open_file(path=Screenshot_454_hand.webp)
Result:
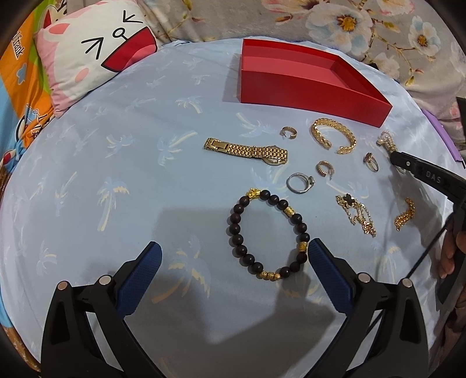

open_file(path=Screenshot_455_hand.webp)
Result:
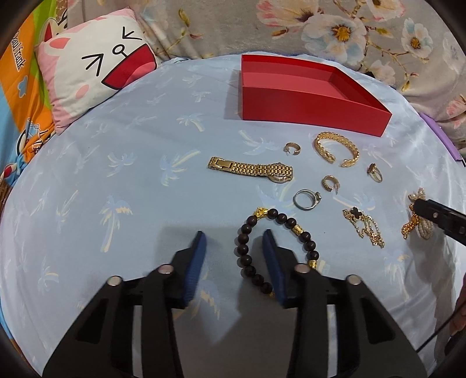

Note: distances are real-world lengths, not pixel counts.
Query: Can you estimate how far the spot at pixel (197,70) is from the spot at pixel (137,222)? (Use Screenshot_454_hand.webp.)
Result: 30.8 cm
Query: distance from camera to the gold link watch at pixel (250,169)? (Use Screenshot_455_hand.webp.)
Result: 16.6 cm
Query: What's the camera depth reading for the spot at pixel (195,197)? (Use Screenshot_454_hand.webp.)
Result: 14.2 cm
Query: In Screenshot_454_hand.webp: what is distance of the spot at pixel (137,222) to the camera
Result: 12.9 cm
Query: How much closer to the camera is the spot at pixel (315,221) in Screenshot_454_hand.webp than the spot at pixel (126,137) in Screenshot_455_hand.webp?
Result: 8.4 cm
